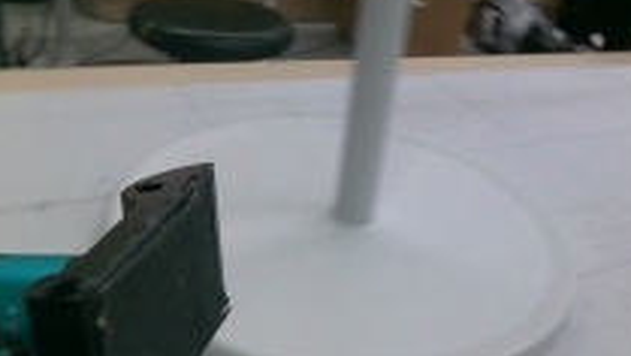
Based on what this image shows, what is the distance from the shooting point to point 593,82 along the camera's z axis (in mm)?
567

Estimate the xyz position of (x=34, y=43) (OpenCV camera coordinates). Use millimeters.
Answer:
(-873, -424, 2173)

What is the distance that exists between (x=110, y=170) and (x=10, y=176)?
0.144ft

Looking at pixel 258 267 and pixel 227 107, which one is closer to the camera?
pixel 258 267

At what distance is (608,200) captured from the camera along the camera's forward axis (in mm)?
371

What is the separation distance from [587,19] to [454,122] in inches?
113.85

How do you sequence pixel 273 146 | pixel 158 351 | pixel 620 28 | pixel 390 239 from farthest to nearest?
pixel 620 28, pixel 273 146, pixel 390 239, pixel 158 351

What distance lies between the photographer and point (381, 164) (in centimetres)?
29.2

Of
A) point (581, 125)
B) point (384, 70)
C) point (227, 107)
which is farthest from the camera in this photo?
point (581, 125)

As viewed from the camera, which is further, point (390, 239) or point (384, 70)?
point (390, 239)

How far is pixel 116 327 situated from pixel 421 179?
0.289 meters

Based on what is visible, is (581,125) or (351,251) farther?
(581,125)

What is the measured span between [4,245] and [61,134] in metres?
0.104

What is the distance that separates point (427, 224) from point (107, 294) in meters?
0.251

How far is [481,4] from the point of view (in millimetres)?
2616

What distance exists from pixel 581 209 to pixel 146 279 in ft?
1.080

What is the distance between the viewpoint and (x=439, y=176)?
13.85 inches

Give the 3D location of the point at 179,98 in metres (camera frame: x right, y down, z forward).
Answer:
(-0.085, -0.052, 0.434)

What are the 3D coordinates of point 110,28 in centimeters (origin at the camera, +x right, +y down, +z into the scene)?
(-61.5, -45.5, 207.4)

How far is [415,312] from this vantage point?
251mm

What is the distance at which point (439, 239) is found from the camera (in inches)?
11.75

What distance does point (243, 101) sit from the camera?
1.442 feet

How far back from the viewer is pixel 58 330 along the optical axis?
6.7 centimetres
